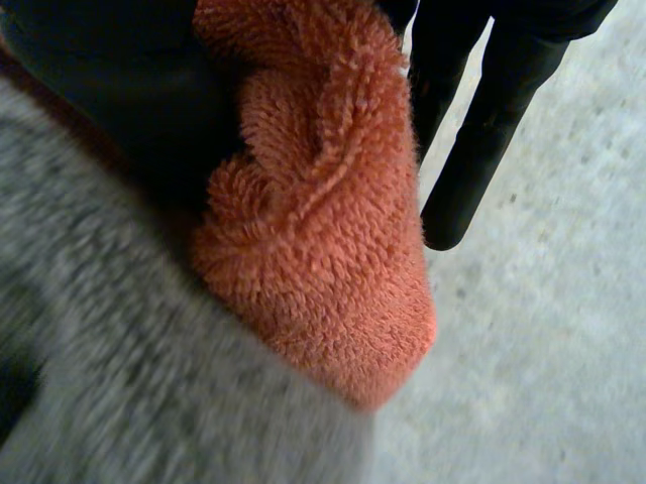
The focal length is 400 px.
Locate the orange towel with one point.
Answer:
[323, 232]

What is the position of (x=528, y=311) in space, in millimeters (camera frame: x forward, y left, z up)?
(499, -263, -91)

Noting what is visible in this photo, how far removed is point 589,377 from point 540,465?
0.123 m

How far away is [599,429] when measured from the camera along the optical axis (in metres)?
0.480

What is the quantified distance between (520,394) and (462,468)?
0.114 m

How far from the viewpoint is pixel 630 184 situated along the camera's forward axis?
51.4 cm

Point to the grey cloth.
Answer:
(122, 383)

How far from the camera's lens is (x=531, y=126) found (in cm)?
52.7

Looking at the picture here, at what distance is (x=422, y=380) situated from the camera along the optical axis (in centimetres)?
49.3

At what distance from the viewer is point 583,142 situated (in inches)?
20.54

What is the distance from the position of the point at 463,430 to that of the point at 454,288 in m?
0.173

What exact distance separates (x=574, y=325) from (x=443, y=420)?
20.4 centimetres

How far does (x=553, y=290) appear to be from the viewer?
501mm

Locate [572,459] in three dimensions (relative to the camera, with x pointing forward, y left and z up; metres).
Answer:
(0.477, -0.307, -0.268)

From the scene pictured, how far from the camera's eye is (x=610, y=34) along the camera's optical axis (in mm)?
538

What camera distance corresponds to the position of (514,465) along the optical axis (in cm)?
47.8
